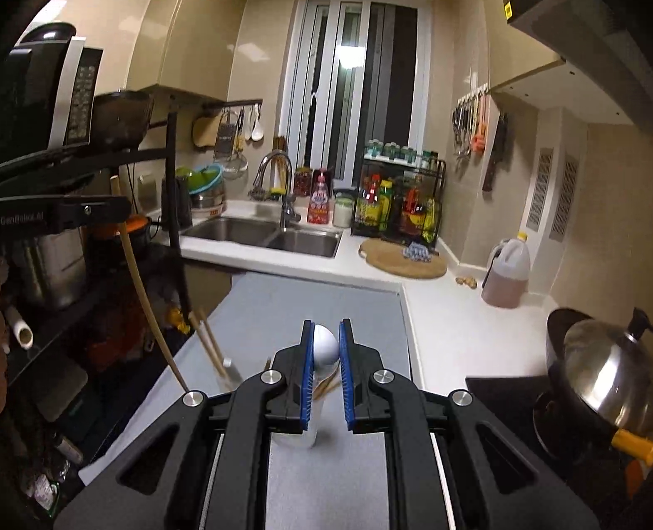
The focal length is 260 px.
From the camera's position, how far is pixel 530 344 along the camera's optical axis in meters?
0.514

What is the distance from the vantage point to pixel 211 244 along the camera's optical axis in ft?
3.041

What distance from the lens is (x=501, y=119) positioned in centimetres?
60.1

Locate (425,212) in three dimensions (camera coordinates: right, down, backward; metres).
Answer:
(0.457, -0.245, -1.103)

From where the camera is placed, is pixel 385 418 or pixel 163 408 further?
pixel 163 408

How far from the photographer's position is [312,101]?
47.89 inches

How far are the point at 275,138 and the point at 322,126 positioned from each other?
26.9cm

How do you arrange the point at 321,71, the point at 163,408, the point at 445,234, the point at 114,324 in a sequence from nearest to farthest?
the point at 163,408, the point at 114,324, the point at 445,234, the point at 321,71

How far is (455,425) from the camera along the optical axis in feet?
0.180

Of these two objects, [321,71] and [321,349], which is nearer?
[321,349]

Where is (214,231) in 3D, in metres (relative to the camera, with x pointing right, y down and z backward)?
(-0.529, -0.160, -1.125)

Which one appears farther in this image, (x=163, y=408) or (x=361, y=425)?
(x=163, y=408)

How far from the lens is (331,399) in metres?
0.435

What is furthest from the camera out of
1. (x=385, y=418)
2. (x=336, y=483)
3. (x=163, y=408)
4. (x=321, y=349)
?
(x=163, y=408)

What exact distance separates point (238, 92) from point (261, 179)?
2.167 feet

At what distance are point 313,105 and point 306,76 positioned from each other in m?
0.197

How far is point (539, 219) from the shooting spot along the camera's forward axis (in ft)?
2.063

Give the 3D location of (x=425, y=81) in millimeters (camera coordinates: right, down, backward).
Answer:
(523, -969, -1017)

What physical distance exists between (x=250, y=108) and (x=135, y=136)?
0.780 m

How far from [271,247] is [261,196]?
30.5 centimetres

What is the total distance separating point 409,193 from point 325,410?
981 mm

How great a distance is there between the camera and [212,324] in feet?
1.921

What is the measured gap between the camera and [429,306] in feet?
2.211
